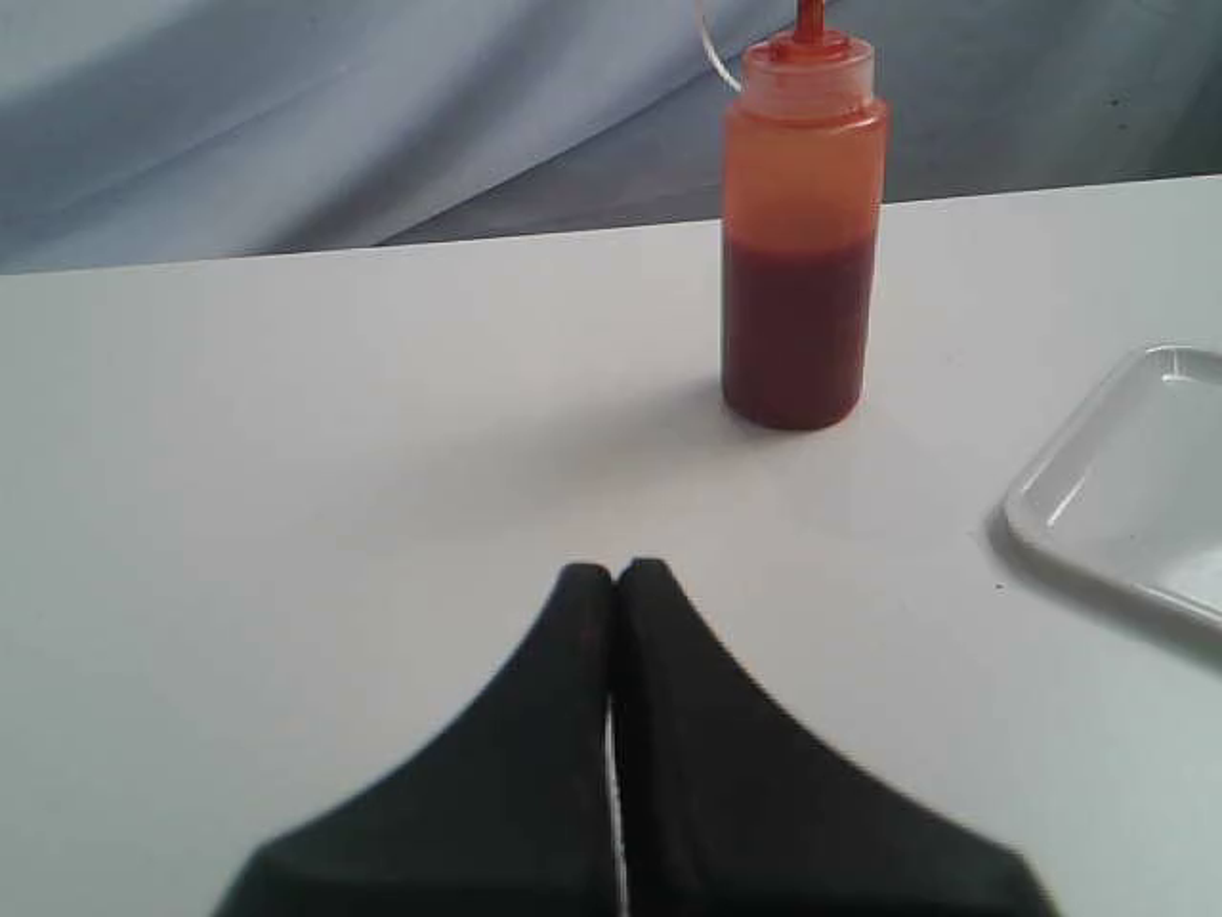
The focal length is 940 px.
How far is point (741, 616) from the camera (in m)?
0.36
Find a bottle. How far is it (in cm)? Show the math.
Location: (808, 119)
Opposite edges: (723, 207), (877, 221)
Span in pixels = sqrt((877 - 723)^2 + (221 - 207)^2) = 155 px
Physical span ≈ 6.7 cm
Depth = focal length * physical span / span in pixels = 940 * 6.7 / 155 = 40.6 cm
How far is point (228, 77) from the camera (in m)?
1.13
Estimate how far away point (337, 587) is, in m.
0.39
